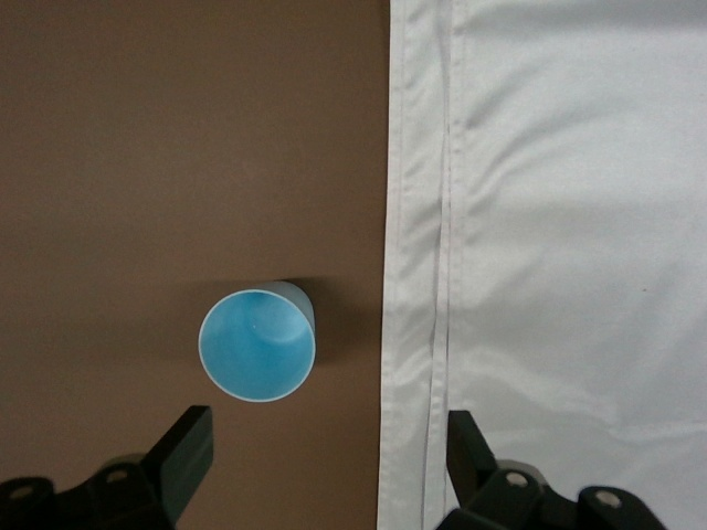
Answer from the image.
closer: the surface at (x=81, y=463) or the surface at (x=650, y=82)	surface at (x=650, y=82)
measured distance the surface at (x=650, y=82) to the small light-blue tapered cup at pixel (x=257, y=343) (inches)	14.5
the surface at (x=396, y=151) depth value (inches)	13.2
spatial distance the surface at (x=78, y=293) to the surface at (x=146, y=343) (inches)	2.7
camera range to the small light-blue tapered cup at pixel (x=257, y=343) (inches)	13.9
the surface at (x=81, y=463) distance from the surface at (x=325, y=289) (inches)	10.7
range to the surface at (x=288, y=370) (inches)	12.5
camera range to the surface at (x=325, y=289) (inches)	13.9
